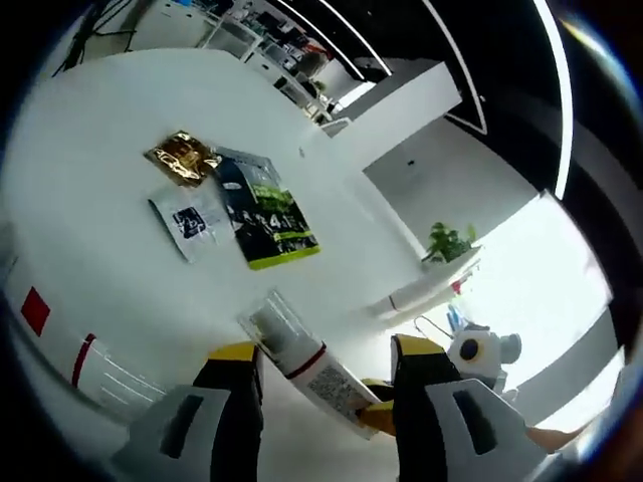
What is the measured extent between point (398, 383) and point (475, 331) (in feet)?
0.50

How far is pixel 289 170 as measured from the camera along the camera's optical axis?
1.134 feet

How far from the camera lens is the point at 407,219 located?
288.5 centimetres

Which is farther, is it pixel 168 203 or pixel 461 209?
pixel 461 209

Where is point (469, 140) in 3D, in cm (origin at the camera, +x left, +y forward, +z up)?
(-234.8, 262.6, 165.6)

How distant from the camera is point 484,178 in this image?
2.29 meters

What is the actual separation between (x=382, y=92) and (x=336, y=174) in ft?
8.46

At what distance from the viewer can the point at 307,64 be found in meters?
2.95

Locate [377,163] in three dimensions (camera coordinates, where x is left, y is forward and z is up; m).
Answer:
(-0.926, 3.647, 1.423)

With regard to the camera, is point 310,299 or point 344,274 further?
point 344,274

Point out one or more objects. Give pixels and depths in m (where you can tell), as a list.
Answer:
- plant (448, 241): 0.939 m
- gold sachet (181, 158): 0.154 m
- white table (91, 151)
- small pale sachet (191, 221): 0.139 m
- bottle (301, 356): 0.095 m
- white tube (109, 382)

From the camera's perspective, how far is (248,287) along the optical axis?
15.6cm

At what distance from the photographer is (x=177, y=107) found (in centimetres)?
18.1

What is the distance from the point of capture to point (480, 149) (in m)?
2.45

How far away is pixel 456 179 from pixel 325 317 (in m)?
3.18

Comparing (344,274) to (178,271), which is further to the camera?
(344,274)

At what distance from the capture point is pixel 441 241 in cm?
96.3

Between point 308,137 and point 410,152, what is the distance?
3296 mm
